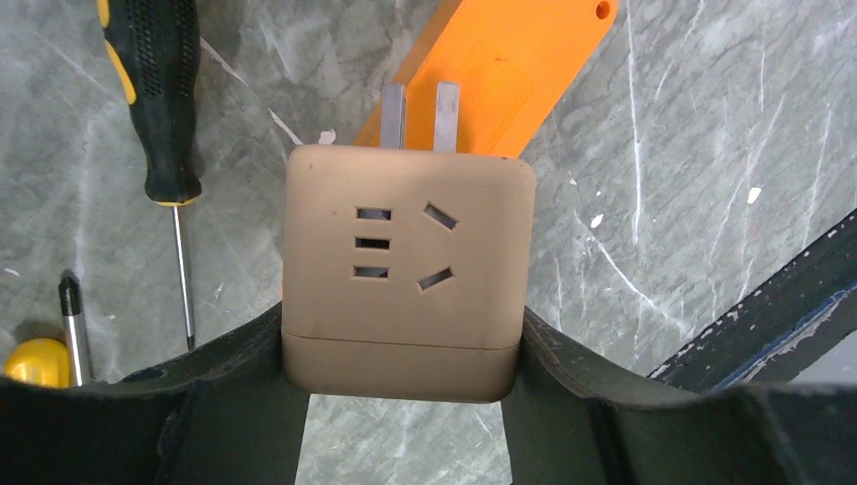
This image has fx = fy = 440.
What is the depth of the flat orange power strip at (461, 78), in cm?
15.9
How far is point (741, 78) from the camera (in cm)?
21.6
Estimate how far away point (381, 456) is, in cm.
25.4
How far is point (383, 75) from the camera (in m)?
0.17
